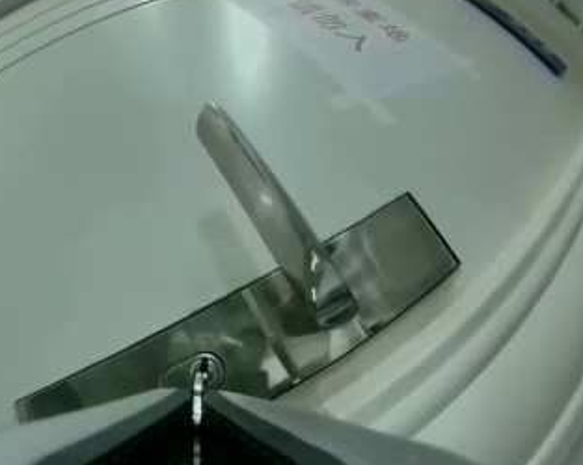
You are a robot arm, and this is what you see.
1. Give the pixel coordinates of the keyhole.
(202, 371)
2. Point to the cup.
cup not found
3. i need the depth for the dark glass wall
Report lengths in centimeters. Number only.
not visible
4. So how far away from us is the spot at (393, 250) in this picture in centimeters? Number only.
20.6
